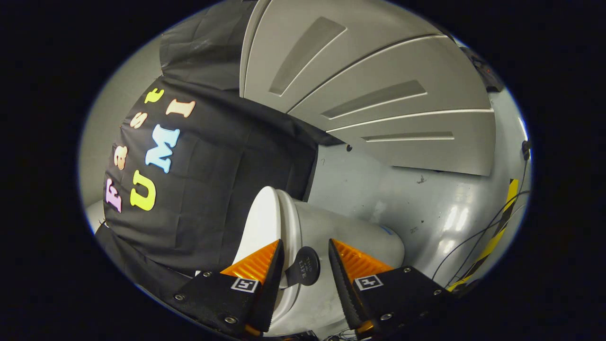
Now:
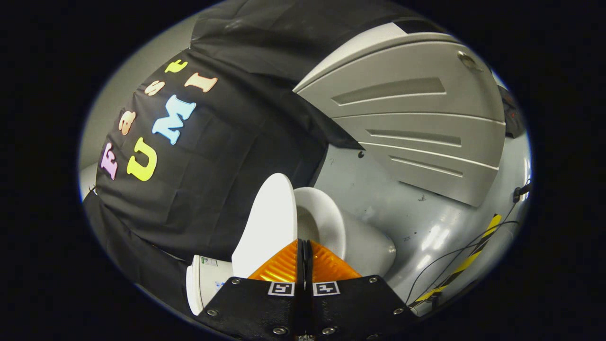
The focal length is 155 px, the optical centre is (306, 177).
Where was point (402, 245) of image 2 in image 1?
[410, 238]
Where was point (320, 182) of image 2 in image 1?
[315, 185]
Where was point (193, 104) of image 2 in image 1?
[177, 131]
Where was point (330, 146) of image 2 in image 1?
[319, 146]
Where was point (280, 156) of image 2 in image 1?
[271, 167]
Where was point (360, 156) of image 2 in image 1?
[349, 149]
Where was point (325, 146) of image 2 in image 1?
[315, 148]
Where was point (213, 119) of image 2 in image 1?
[198, 142]
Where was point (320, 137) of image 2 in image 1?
[308, 139]
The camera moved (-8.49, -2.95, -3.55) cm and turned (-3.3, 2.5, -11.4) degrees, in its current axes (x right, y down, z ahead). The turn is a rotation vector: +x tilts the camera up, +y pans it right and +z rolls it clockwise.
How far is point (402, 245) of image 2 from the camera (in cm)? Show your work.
Same point in image 1: (410, 238)
Lens distortion: too large to triangulate
Depth ≈ 44.8 cm
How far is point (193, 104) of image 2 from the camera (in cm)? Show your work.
Same point in image 1: (177, 131)
Lens distortion: too large to triangulate
Depth ≈ 82.6 cm
